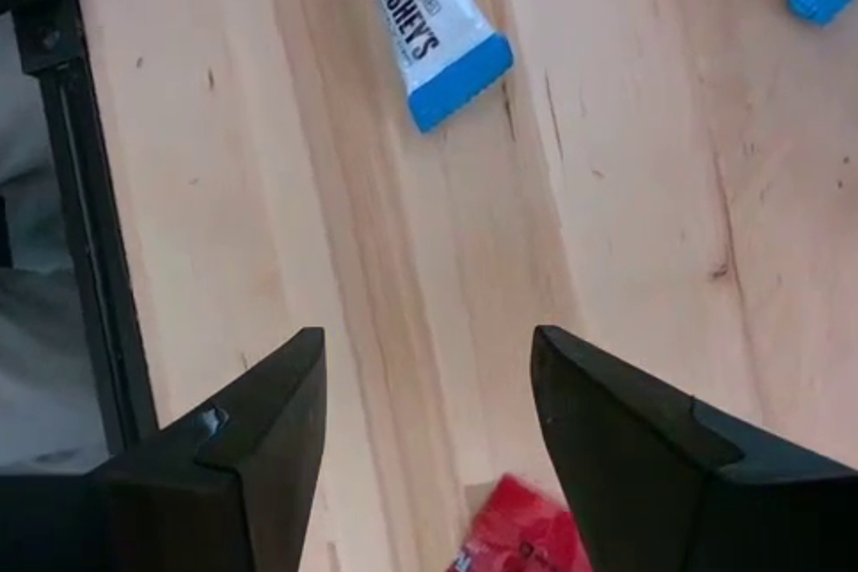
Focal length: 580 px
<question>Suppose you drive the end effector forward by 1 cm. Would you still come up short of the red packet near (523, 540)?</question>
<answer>yes</answer>
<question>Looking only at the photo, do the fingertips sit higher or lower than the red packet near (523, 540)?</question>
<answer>higher</answer>
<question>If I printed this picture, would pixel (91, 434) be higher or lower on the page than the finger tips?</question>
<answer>lower</answer>
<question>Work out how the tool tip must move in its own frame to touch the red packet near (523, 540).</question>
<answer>2.8 cm right, 8.0 cm down, 3.3 cm forward</answer>
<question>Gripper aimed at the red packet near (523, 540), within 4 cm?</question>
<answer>no</answer>
